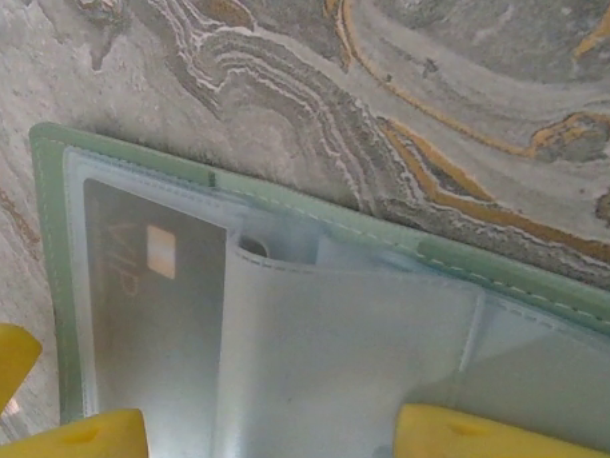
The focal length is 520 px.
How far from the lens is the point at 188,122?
0.111 metres

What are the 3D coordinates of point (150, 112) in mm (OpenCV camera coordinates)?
(-35, -26, 117)

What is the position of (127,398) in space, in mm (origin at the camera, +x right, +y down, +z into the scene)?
(-52, 49, 147)

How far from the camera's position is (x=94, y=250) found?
137 mm

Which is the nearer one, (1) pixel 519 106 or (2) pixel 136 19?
(1) pixel 519 106

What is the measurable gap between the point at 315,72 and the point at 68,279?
100 mm

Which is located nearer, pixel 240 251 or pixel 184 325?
pixel 240 251

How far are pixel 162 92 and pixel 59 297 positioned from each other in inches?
3.03

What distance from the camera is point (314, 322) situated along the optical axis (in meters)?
0.090

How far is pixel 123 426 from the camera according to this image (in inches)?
3.15

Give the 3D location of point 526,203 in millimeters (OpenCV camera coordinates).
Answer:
(32, -4, 78)

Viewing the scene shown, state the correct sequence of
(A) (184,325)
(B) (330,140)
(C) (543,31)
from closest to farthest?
(C) (543,31) → (B) (330,140) → (A) (184,325)

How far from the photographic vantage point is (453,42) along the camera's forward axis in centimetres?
7.7

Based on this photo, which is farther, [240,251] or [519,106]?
[240,251]

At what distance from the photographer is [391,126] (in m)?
0.086

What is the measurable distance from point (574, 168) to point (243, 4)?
0.062 meters

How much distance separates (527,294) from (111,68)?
0.330ft

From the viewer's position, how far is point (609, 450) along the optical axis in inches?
3.09

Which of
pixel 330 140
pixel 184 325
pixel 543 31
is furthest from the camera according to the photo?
pixel 184 325

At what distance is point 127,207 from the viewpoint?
0.121 m

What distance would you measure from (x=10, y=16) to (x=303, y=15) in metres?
0.097

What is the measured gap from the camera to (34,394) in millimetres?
193
